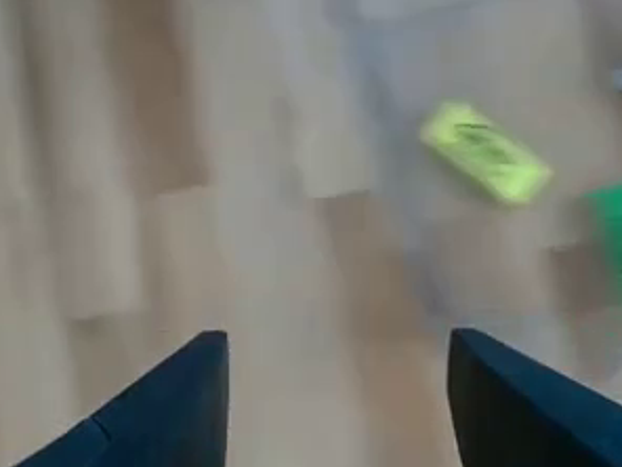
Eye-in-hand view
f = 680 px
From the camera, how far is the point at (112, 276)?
Approximately 31.5 centimeters.
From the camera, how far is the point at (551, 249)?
Approximately 29.7 centimeters.
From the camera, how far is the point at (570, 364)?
Approximately 29.1 centimeters.
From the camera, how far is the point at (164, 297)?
Approximately 31.2 centimeters.
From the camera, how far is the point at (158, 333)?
Approximately 31.0 centimeters.
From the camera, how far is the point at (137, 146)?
Approximately 32.1 centimeters.
